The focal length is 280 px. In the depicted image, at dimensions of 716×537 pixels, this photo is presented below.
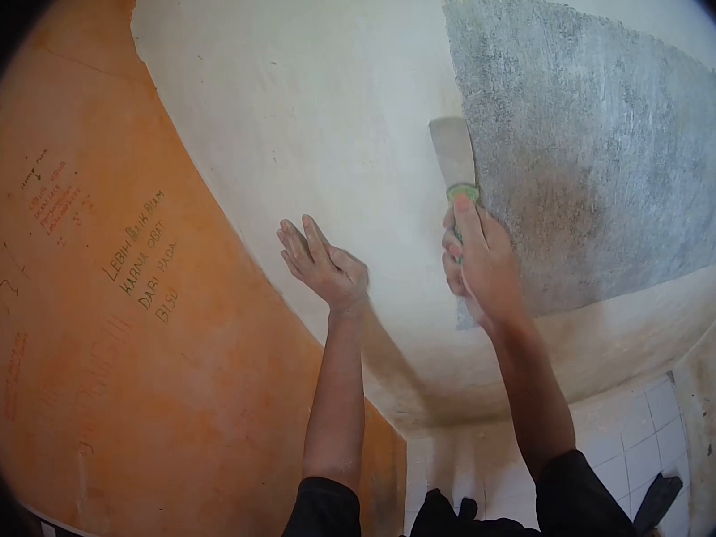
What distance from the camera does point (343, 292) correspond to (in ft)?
1.298

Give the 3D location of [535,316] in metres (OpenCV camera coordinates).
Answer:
(0.369, 0.099, 0.482)

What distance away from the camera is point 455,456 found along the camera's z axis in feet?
3.877

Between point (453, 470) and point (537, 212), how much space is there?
1432 millimetres

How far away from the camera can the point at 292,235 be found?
36.8 centimetres

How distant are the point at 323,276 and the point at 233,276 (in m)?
0.127

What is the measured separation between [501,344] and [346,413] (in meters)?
0.217

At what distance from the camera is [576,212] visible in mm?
302

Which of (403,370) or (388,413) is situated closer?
(403,370)

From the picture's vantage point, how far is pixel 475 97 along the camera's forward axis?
230mm

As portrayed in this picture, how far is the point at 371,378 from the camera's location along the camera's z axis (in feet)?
2.362

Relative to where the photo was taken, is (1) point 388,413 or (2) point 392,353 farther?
(1) point 388,413

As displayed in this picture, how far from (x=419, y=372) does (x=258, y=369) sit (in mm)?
451

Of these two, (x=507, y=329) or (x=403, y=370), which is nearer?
(x=507, y=329)

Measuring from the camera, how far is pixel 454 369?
26.27 inches

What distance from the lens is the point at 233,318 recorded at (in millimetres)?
345

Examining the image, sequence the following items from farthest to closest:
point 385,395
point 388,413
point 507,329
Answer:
point 388,413
point 385,395
point 507,329

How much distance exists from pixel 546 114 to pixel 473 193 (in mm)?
144

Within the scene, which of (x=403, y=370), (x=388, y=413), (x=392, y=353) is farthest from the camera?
(x=388, y=413)

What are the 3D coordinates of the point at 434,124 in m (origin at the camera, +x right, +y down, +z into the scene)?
(0.079, -0.153, 0.256)

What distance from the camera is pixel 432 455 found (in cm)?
126.3

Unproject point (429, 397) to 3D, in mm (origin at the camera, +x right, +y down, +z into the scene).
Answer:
(239, 438, 843)

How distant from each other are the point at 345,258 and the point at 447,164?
193mm
